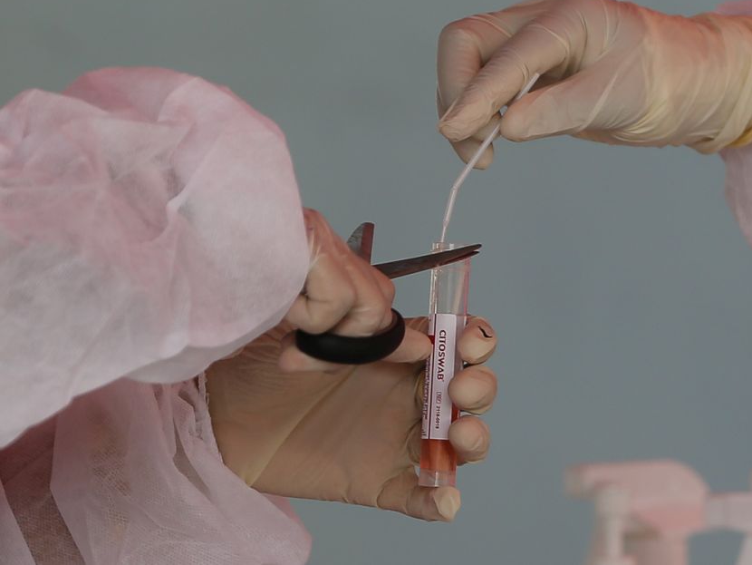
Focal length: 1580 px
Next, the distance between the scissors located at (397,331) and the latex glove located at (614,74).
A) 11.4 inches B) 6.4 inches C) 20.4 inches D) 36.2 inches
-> B
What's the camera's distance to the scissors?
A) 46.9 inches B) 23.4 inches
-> B
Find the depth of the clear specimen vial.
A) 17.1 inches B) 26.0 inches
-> B
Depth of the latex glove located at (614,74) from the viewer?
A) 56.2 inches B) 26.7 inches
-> B
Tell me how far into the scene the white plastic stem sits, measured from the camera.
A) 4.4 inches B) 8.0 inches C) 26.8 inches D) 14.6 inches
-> C
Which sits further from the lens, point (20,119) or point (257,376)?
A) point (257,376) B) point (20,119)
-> A
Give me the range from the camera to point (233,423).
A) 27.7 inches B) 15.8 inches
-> A
